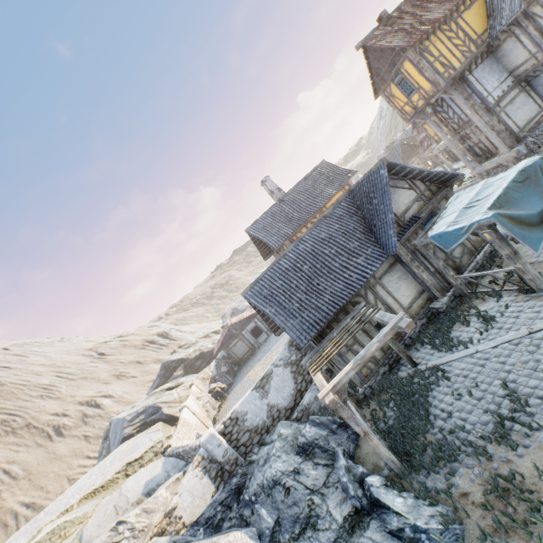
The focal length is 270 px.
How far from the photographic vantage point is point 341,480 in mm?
7789

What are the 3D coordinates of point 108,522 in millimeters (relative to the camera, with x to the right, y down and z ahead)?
(-6523, 10014, 10844)

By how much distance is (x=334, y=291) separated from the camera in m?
11.1

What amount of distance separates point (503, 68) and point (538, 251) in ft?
54.5

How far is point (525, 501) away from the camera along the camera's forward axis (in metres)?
5.05

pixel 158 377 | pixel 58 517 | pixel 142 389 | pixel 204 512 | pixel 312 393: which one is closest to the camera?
pixel 204 512

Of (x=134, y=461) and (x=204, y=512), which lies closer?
(x=204, y=512)

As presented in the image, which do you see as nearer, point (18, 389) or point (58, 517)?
point (58, 517)

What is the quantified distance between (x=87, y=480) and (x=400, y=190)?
25.3 metres

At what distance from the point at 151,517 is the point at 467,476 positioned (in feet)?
32.1

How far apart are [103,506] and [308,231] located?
15253mm

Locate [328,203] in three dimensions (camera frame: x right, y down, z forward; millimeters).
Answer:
(4792, -5715, 22719)

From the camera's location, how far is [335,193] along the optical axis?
73.5ft

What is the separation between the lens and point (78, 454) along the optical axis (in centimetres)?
4159

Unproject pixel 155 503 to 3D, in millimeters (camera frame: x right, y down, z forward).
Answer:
(-4099, 8213, 9609)

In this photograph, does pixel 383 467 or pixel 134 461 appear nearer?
pixel 383 467

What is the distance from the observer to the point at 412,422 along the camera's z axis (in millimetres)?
8156

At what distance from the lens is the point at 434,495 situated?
633 centimetres

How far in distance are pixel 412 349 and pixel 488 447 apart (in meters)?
4.93

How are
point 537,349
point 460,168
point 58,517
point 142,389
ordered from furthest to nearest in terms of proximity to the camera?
point 142,389
point 460,168
point 58,517
point 537,349

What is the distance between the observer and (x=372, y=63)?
61.9 ft

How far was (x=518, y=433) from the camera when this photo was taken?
6.04 metres

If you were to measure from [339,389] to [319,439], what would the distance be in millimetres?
3722
